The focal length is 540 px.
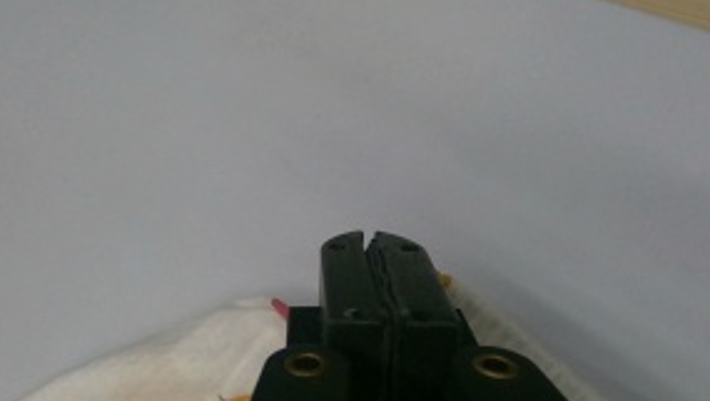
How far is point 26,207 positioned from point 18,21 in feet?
0.393

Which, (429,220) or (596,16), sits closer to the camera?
(429,220)

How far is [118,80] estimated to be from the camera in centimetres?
22.1

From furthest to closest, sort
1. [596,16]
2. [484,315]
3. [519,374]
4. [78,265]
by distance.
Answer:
[596,16]
[78,265]
[484,315]
[519,374]

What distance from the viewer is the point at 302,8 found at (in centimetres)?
22.5

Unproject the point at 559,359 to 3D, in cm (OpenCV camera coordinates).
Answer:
(5.0, 4.0, 13.5)

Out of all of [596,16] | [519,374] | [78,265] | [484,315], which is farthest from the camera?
[596,16]

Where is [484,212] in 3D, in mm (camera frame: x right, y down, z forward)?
(37, 4, 161)

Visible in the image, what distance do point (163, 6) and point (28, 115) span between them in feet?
0.249

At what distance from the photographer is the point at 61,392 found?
5.77 inches

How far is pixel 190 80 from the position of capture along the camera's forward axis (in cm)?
21.3

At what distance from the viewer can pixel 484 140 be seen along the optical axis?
6.88 inches

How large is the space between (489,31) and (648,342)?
117 millimetres

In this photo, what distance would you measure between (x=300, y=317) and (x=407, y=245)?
0.090ft

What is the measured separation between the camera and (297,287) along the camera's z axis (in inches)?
6.16

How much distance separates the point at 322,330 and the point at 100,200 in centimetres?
13.8

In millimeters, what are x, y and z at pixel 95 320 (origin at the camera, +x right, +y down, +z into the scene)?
(-81, 37, 161)

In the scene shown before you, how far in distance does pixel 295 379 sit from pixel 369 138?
0.402 feet

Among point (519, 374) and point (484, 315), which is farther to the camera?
point (484, 315)

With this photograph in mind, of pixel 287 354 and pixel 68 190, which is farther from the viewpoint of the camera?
pixel 68 190

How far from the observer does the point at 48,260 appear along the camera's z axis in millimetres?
177

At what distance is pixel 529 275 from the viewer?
0.487 feet

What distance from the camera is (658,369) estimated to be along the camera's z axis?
0.429 feet
